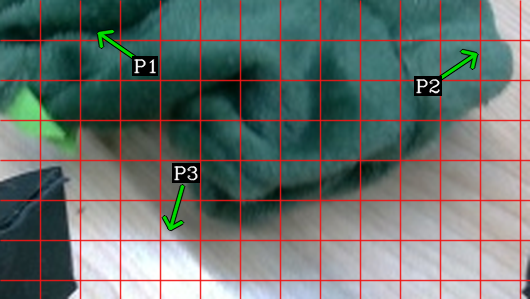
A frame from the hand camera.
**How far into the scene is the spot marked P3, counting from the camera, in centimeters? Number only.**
16.3

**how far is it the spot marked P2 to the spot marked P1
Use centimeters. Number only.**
10.1

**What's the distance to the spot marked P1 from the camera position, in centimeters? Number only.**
14.3

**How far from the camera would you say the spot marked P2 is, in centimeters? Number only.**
14.5

